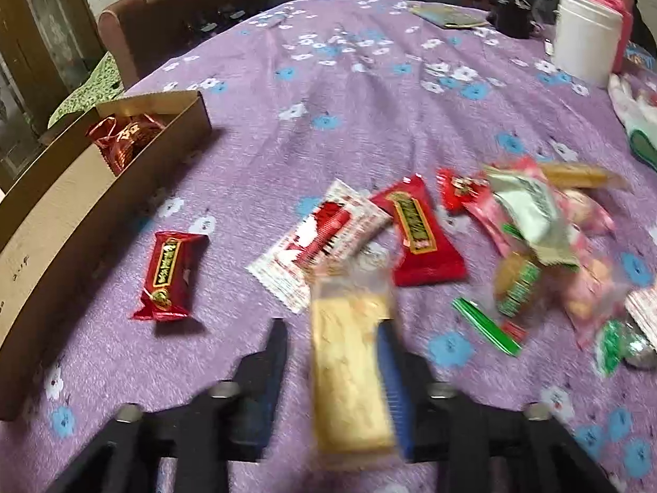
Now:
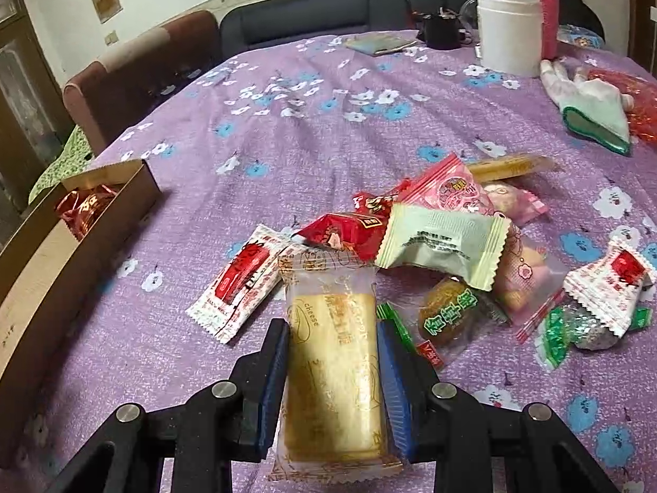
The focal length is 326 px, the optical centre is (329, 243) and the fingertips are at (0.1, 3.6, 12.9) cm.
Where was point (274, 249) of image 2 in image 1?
[356, 213]
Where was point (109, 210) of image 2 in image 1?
[157, 141]
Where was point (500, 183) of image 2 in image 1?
[577, 191]
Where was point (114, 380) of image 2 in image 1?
[150, 335]
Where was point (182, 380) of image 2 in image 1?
[237, 344]
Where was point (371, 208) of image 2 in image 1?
[459, 188]
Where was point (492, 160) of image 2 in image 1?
[569, 164]
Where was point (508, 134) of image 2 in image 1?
[579, 141]
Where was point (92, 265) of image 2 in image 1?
[129, 200]
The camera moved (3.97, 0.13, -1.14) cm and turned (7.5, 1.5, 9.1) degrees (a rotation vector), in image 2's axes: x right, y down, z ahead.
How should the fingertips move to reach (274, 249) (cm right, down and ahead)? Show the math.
In image 1: (356, 213)
Lens distortion: small
Without the rotation = (356, 213) rotated by (-7.5, -1.5, -9.1) degrees = (346, 252)
Shift in x = 346 − 274 = 72 px
Pixels from centre = 346 − 329 = 17 px
Depth = (focal length × move right − pixels from centre × move ahead) / shift = (326 × 3.97 − 17 × (-1.14)) / 72 = (1294.22 − (-19.38)) / 72 = 1313.6 / 72 = 18.2 cm
Right of the camera = (x − centre x) × depth / focal length = (274 − 329) × 18.2 / 326 = -3.1 cm
Down from the camera = (y − centre y) × depth / focal length = (249 − 243) × 18.2 / 326 = 0.3 cm
Offset = (right, down, depth) − fingertips = (-3.1, 0.3, 18.2) − (0.1, 3.6, 12.9) = (-3.2, -3.3, 5.3) cm
If I closed now, would that point be between the fingertips? no
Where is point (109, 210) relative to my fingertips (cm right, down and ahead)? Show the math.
In image 1: (157, 141)
Lens distortion: too large to triangulate
Depth ≈ 22.1 cm
Right of the camera ≈ -18.0 cm
Down from the camera ≈ -2.7 cm
Offset = (right, down, depth) − fingertips = (-18.0, -2.7, 22.1) − (0.1, 3.6, 12.9) = (-18.1, -6.3, 9.2) cm
If I closed now, would that point be between the fingertips? no
